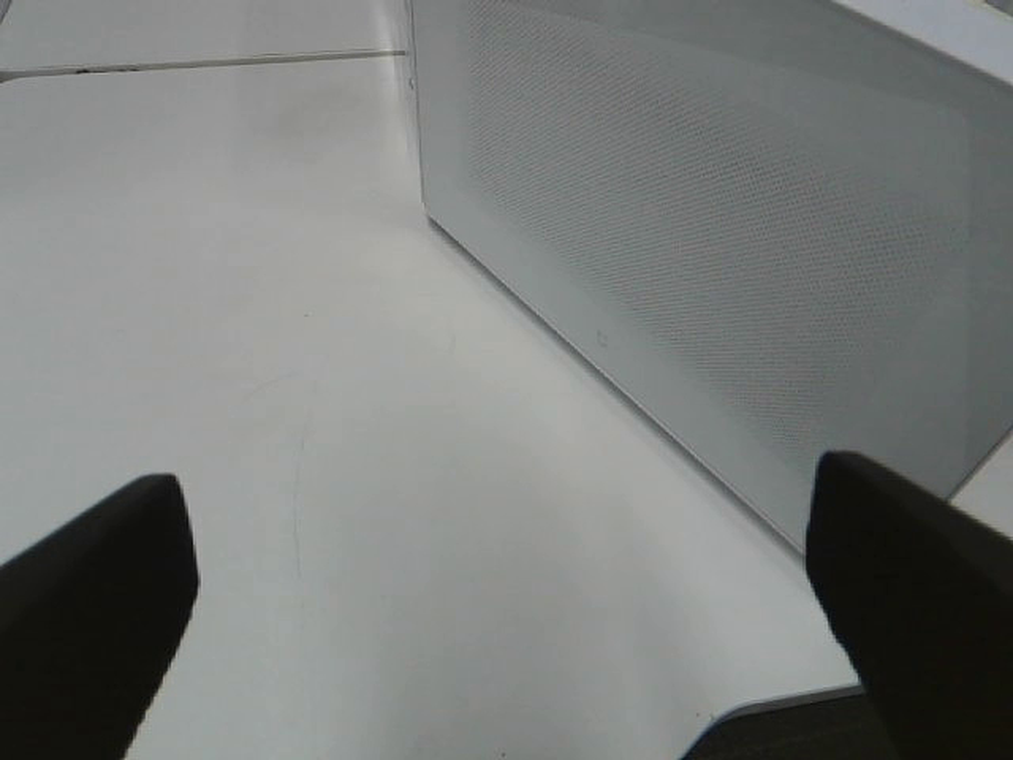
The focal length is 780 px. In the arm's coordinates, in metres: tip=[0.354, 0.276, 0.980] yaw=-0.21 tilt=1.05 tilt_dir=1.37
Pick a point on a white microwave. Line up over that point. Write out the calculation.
White microwave: pixel (747, 198)
Spot straight below the gripper: below the image
Offset right in the image ≈ 0.089 m
Offset up in the image ≈ 0.171 m
Image right, in the arm's axes = (cos(yaw), sin(yaw)) = (cos(-0.21), sin(-0.21)) = (0.978, -0.208)
Image up, in the arm's axes = (-sin(yaw), cos(yaw)) = (0.208, 0.978)
Move = offset right · image right + offset up · image up = 0.089 · (0.978, -0.208) + 0.171 · (0.208, 0.978) = (0.123, 0.149) m
New position = tip + move = (0.354, 0.276) + (0.123, 0.149) = (0.477, 0.425) m
Length of the move = √(0.123² + 0.149²) = 0.193 m
Lined up to begin with (within 0.02 m)? 0.193 ≥ 0.02, so no
